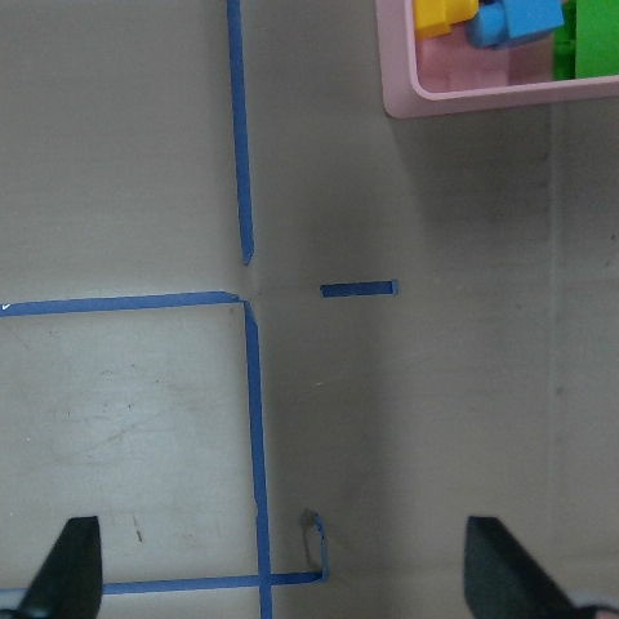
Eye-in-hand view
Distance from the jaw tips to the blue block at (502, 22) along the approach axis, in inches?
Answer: 11.3 in ahead.
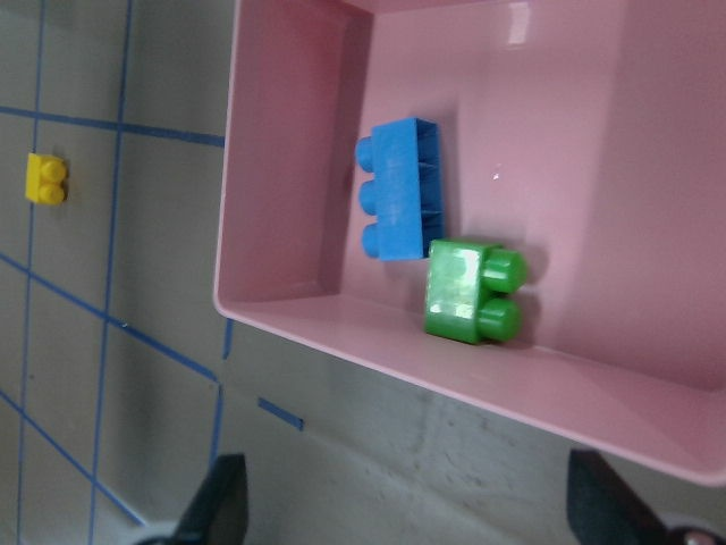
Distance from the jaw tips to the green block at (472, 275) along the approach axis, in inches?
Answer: 6.9 in ahead.
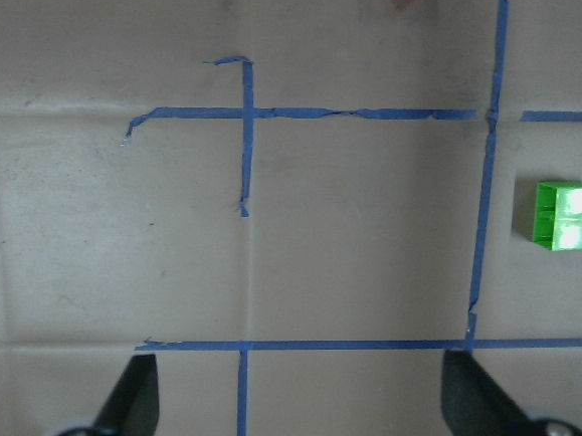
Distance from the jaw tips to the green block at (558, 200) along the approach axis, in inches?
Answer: 11.1 in ahead.
